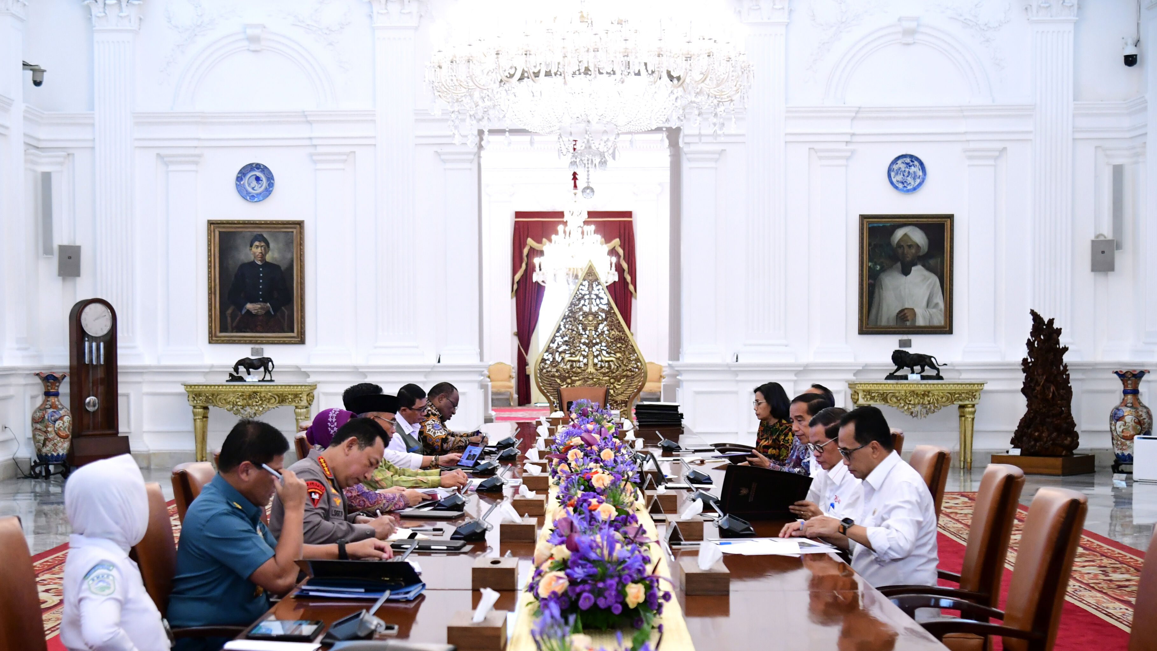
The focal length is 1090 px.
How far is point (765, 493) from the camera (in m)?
4.30
